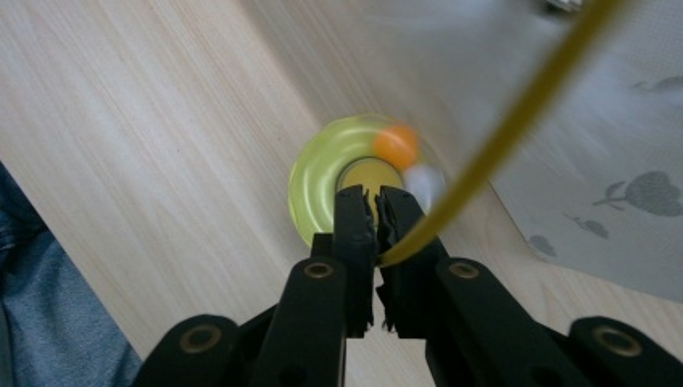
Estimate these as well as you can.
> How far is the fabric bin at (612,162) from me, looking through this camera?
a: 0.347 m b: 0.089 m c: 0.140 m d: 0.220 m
c
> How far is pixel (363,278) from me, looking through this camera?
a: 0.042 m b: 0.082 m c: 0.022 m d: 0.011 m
b
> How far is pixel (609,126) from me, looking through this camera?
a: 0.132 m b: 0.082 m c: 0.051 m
a
